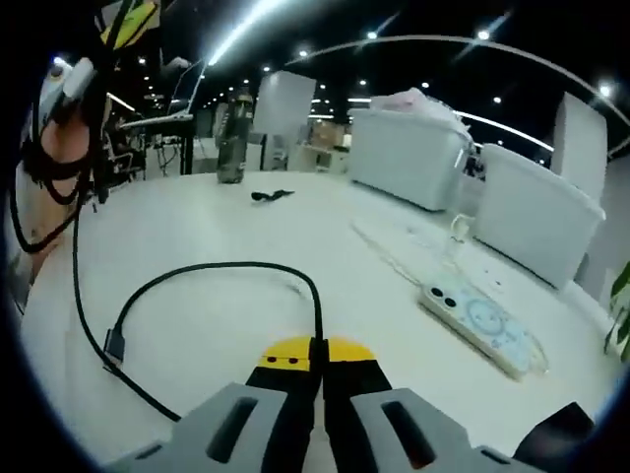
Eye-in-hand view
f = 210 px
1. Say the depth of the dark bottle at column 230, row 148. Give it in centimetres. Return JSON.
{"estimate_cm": 41.8}
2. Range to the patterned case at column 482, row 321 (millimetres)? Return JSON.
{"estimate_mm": 148}
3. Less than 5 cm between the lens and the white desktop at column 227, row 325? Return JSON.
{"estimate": false}
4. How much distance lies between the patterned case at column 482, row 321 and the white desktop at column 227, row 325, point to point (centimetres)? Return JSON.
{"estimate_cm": 22.5}
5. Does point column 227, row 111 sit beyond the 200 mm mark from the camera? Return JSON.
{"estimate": true}
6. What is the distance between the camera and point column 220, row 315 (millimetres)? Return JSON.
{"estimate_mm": 132}
